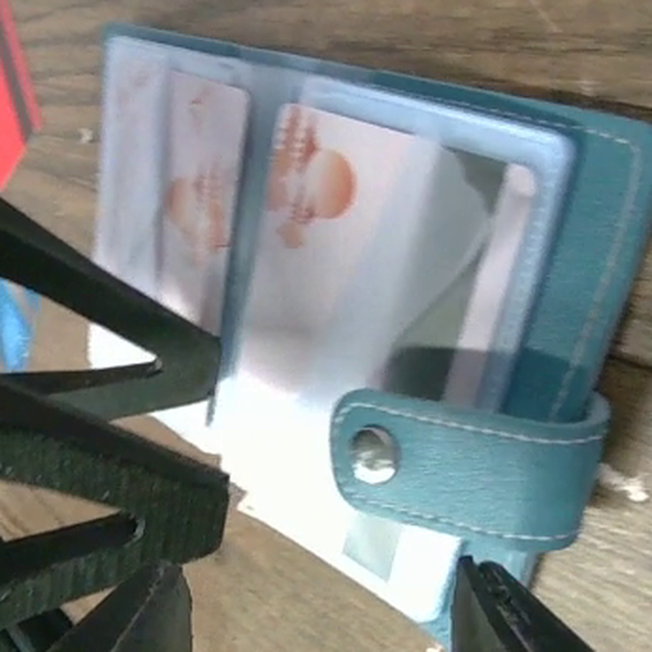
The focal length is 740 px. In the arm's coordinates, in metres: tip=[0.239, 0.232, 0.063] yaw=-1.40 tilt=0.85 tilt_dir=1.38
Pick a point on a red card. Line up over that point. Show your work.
Red card: at (4, 108)
Going straight down, the gripper lands at: (471, 532)
Offset right in the image ≈ -0.227 m
Offset up in the image ≈ 0.091 m
Image right, in the arm's axes = (cos(yaw), sin(yaw)) = (cos(-1.40), sin(-1.40)) = (0.170, -0.985)
Image up, in the arm's axes = (-sin(yaw), cos(yaw)) = (0.985, 0.170)
Move = offset right × image right + offset up × image up = -0.227 × (0.170, -0.985) + 0.091 × (0.985, 0.170) = (0.051, 0.239) m
Target = tip + move = (0.239, 0.232) + (0.051, 0.239) = (0.290, 0.471) m
Distance to move = √(0.051² + 0.239²) = 0.244 m
Lined up to begin with (within 0.02 m)? 0.244 ≥ 0.02, so no
